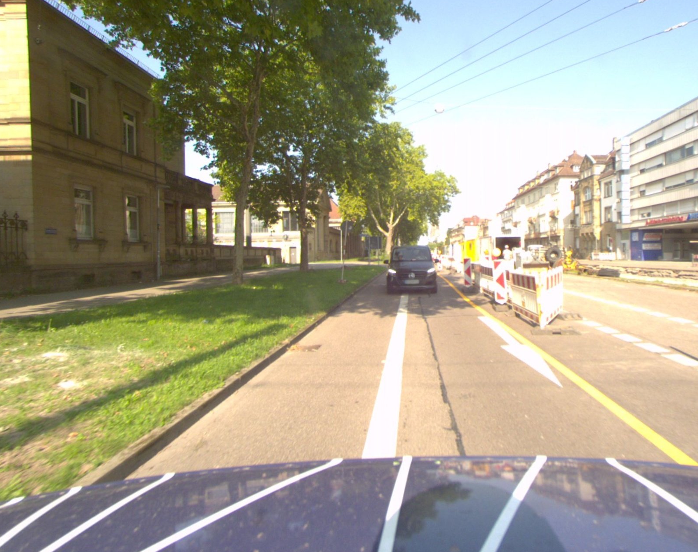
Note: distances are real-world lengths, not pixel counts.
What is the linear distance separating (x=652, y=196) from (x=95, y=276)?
51.3 metres

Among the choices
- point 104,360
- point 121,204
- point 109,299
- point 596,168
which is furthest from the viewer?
point 596,168

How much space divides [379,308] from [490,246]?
20.4 m

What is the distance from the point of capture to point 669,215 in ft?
124

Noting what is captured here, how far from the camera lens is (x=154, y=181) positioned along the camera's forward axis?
2028 cm

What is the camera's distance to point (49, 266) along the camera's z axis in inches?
590

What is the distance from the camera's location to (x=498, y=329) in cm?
779

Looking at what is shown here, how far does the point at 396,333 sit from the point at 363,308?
161 inches

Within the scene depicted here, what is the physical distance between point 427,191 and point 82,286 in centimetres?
4354

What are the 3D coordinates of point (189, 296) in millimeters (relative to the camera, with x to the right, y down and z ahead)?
(-4975, 643, 13801)

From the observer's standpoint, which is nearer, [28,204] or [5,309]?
[5,309]

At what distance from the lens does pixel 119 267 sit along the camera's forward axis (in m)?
18.0

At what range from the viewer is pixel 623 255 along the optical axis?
47.8m

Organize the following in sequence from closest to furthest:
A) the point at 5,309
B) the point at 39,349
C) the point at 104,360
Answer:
the point at 104,360
the point at 39,349
the point at 5,309

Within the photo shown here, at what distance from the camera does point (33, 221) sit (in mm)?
14405

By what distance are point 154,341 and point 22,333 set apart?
94.2 inches

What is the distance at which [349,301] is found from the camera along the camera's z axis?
45.2ft

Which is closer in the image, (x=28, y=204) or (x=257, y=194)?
(x=28, y=204)

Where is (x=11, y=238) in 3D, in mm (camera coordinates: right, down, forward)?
(-10469, -1247, 14365)

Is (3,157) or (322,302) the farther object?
(3,157)

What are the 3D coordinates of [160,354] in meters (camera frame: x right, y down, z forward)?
(-2.76, 1.18, 6.61)

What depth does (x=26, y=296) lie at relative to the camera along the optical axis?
46.8ft

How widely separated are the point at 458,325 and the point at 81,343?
693cm
